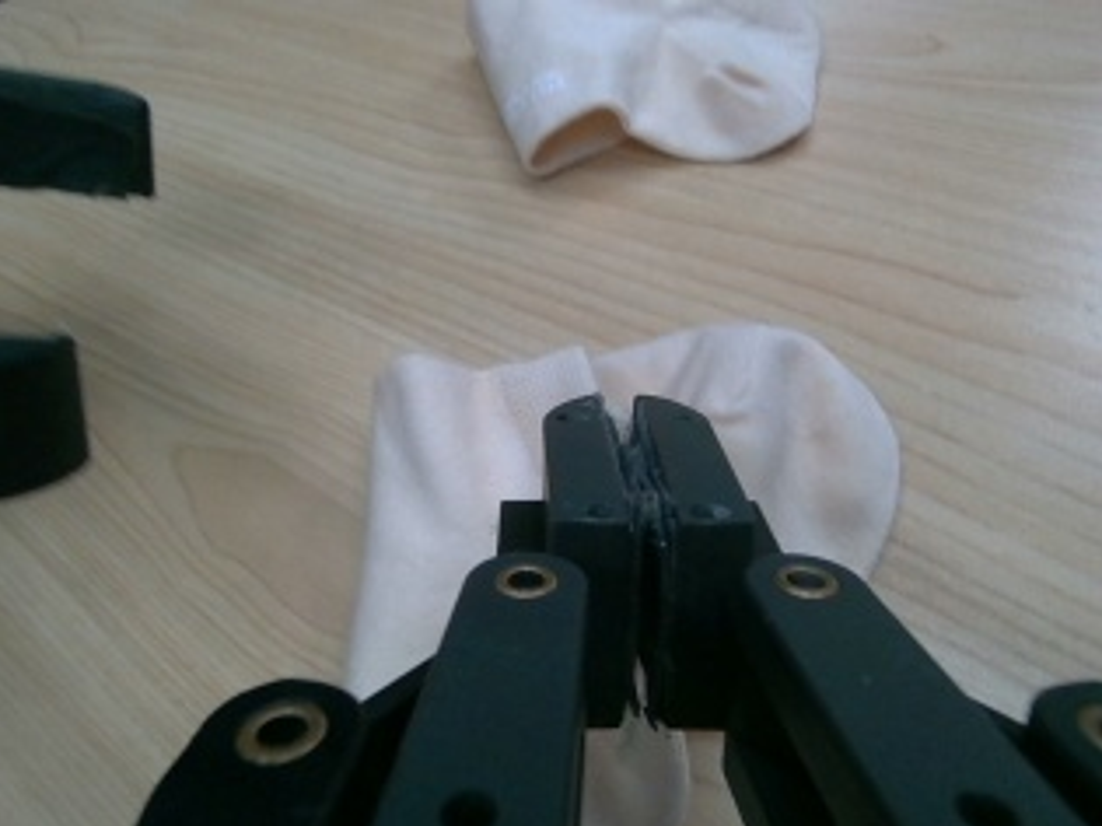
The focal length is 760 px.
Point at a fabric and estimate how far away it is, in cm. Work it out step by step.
Position in the image: (687, 75)
Opposite edges: (491, 87), (813, 87)
Span in pixels = 813 - 491 = 322 px
Physical span ≈ 9.3 cm
Distance from the camera = focal length × physical span / span in pixels = 760 × 9.3 / 322 = 22.0 cm
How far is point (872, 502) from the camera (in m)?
0.129
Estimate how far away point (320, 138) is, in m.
0.253
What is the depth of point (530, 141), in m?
0.205
